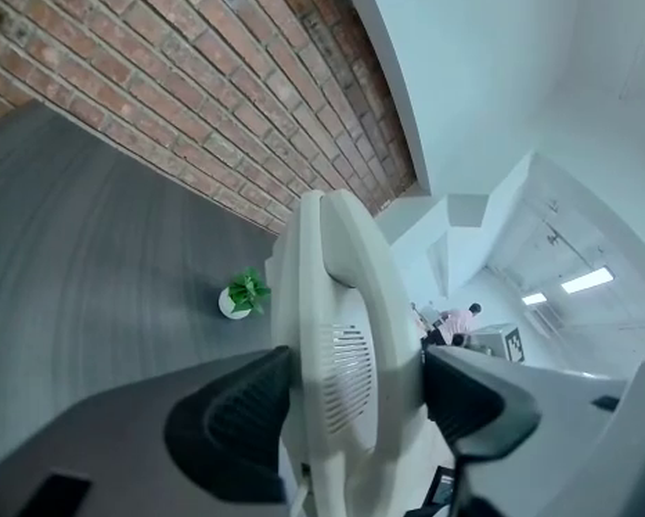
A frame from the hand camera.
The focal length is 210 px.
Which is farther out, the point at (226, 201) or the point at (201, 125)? point at (226, 201)
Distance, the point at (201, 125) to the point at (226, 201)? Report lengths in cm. 24.9
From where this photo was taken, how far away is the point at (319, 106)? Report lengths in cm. 54.2
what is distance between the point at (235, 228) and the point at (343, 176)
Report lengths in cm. 45.1
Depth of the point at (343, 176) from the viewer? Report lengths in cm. 79.2
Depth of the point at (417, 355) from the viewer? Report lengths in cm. 7.9
